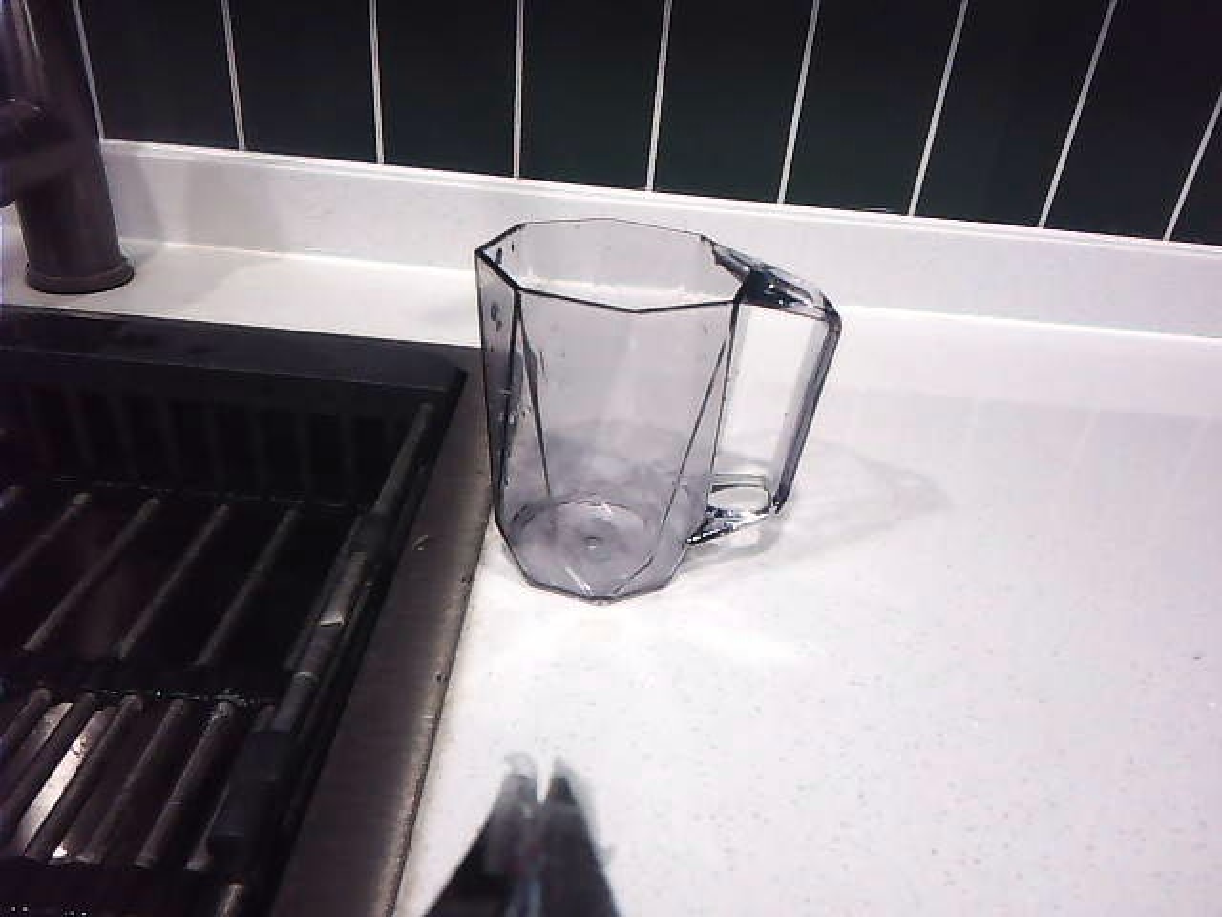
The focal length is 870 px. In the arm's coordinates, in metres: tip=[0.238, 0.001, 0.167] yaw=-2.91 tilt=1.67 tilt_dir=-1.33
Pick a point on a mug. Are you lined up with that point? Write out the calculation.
Mug: pixel (623, 411)
Spot straight below the gripper: below the image
Gap right in the image: about 0.008 m
Gap up in the image: about 0.146 m
Image right, in the arm's axes = (cos(yaw), sin(yaw)) = (cos(-2.91), sin(-2.91)) = (-0.973, -0.230)
Image up, in the arm's axes = (-sin(yaw), cos(yaw)) = (0.230, -0.973)
Move = gap right * image right + gap up * image up = 0.008 * (-0.973, -0.230) + 0.146 * (0.230, -0.973) = (0.026, -0.144) m
Target = tip + move = (0.238, 0.001) + (0.026, -0.144) = (0.264, -0.143) m
Distance to move = sqrt(0.026^2 + (-0.144)^2) = 0.146 m
Lined up (within 0.02 m)? 0.146 >= 0.02, so no
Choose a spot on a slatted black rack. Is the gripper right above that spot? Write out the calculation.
Slatted black rack: pixel (172, 595)
Spot straight below the gripper: below the image
Gap right in the image: about -0.169 m
Gap up in the image: about 0.224 m
Image right, in the arm's axes = (cos(yaw), sin(yaw)) = (cos(-2.91), sin(-2.91)) = (-0.973, -0.230)
Image up, in the arm's axes = (-sin(yaw), cos(yaw)) = (0.230, -0.973)
Move = gap right * image right + gap up * image up = -0.169 * (-0.973, -0.230) + 0.224 * (0.230, -0.973) = (0.216, -0.179) m
Target = tip + move = (0.238, 0.001) + (0.216, -0.179) = (0.454, -0.178) m
Distance to move = sqrt(0.216^2 + (-0.179)^2) = 0.281 m
Lined up (within 0.02 m)? 0.281 >= 0.02, so no
